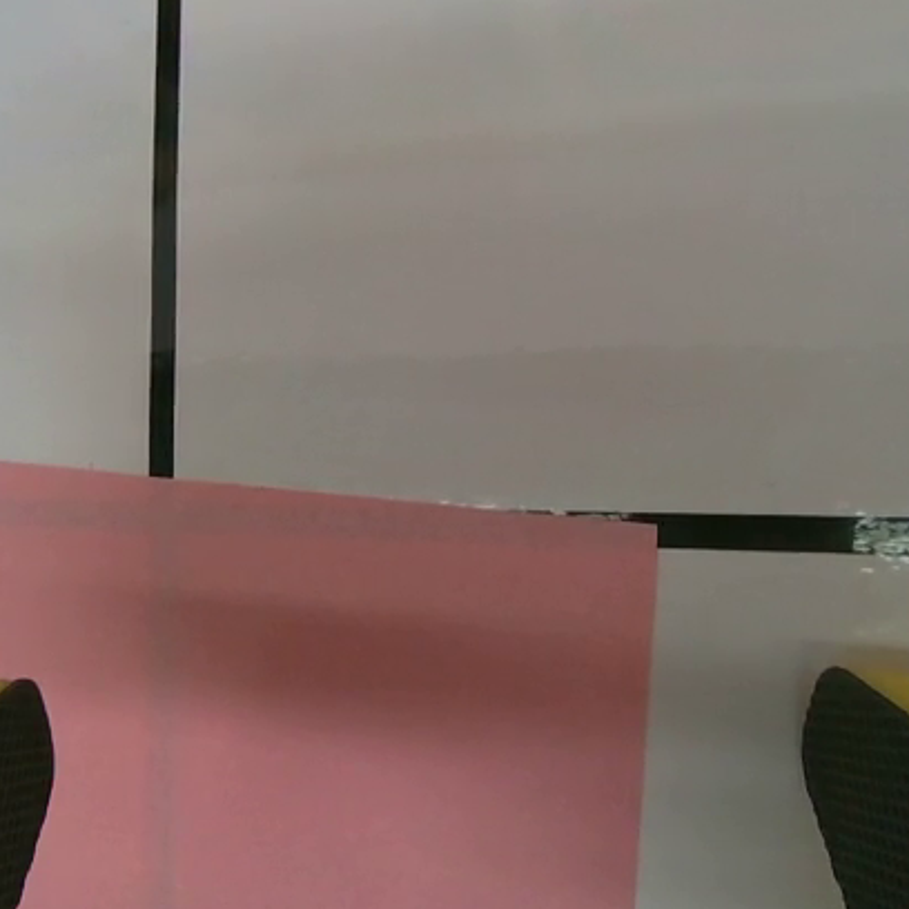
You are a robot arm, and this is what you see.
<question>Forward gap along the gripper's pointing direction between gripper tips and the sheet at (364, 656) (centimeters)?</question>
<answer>1.6 cm in the pointing direction.</answer>
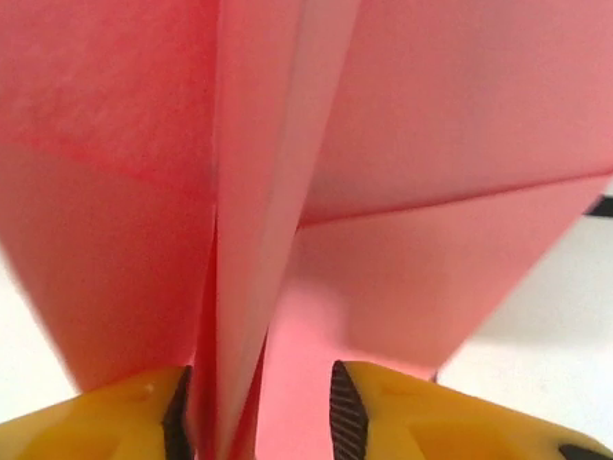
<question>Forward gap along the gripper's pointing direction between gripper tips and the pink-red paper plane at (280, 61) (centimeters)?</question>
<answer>1.9 cm in the pointing direction.</answer>
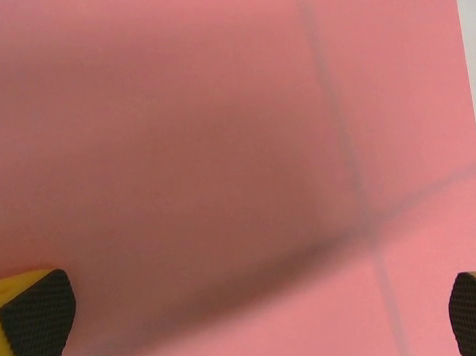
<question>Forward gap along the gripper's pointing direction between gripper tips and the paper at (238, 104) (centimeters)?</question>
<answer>3.6 cm in the pointing direction.</answer>
